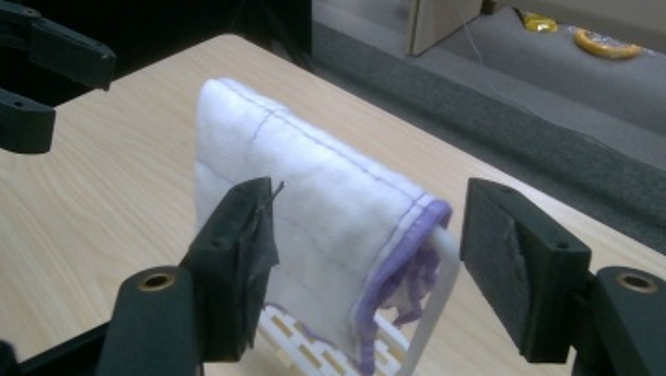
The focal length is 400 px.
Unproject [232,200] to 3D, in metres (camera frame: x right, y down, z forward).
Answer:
(-0.022, 0.003, 0.087)

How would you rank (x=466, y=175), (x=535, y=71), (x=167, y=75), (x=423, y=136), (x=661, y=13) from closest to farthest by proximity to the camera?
(x=466, y=175), (x=423, y=136), (x=167, y=75), (x=661, y=13), (x=535, y=71)

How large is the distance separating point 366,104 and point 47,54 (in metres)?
0.364

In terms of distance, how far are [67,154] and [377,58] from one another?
59.60 inches

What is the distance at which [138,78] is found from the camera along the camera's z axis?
0.562 m

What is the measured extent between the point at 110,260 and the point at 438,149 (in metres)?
0.355

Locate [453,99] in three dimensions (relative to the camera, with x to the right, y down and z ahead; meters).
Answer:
(0.473, -0.350, 1.575)

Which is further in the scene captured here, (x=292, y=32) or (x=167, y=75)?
(x=292, y=32)

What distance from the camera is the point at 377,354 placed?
295mm

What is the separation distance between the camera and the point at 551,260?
2.74 inches

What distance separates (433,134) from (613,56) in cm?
101.5

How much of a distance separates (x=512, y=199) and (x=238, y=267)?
0.060m

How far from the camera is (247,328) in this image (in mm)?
74

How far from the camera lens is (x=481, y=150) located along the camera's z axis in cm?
138.0

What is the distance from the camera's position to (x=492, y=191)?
93 millimetres

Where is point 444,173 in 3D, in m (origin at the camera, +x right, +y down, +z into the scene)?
(0.120, -0.016, 0.435)

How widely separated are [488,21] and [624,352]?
2.256 metres

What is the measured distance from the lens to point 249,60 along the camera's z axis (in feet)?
1.945

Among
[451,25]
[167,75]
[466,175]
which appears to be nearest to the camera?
[466,175]

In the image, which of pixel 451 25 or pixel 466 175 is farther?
pixel 451 25

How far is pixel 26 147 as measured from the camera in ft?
0.524

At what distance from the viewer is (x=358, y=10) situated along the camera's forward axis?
208.8 cm
